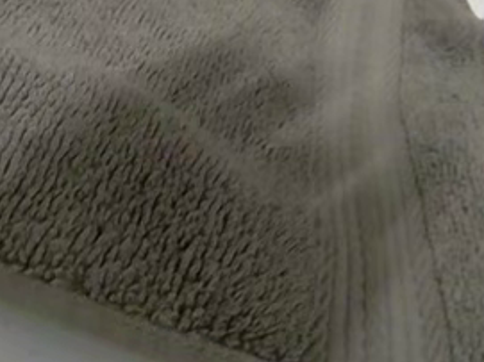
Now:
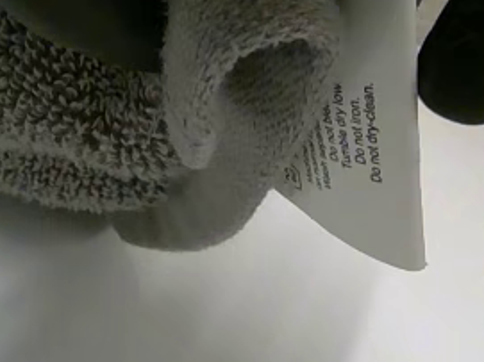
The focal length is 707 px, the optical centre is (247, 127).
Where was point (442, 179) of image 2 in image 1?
out of view
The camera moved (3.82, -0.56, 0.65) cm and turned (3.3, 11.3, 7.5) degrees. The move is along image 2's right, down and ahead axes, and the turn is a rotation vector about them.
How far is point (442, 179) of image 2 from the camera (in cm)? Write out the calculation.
In image 1: out of view, so can't triangulate
Depth: about 41.5 cm
